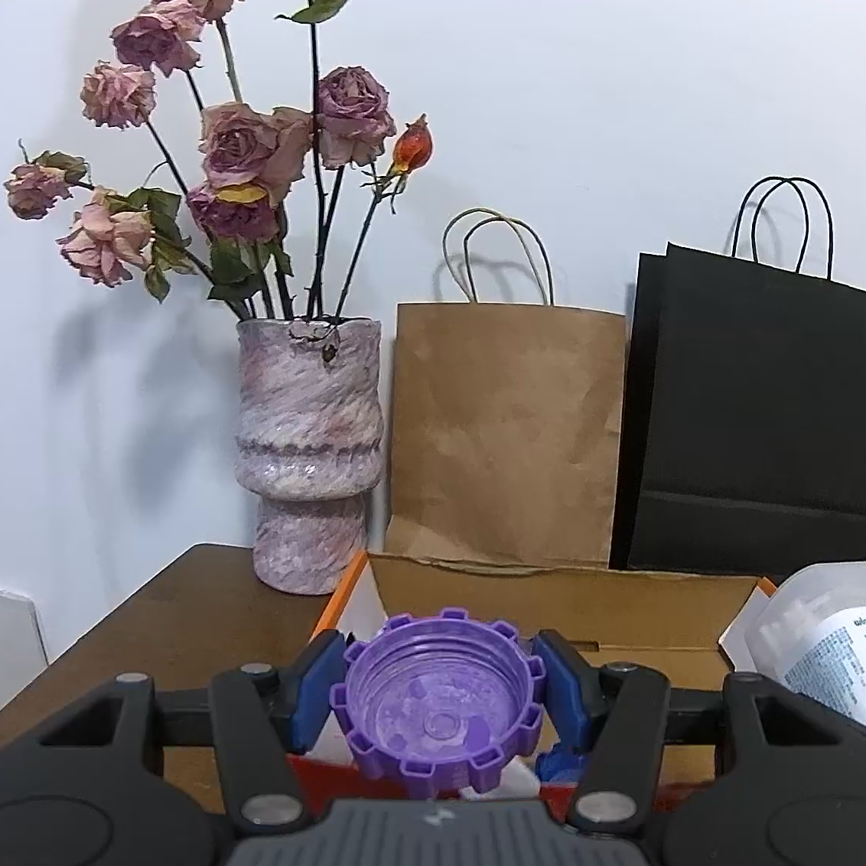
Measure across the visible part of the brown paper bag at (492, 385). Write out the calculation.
Physical size ≈ 20.1 cm
Edge pixels: (393, 379), (621, 394)
Apparent size = √((621 − 393)² + (394 − 379)²) = 228 px
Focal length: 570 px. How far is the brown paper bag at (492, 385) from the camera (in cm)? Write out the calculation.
Depth = focal length × physical size / apparent size = 570 × 20.1 / 228 = 50.2 cm
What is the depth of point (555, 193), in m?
0.470
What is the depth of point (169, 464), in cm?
59.6
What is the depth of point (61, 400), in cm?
58.9
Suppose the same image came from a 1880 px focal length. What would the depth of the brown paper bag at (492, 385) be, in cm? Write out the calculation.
Depth = focal length × physical size / apparent size = 1880 × 20.1 / 228 = 165.7 cm
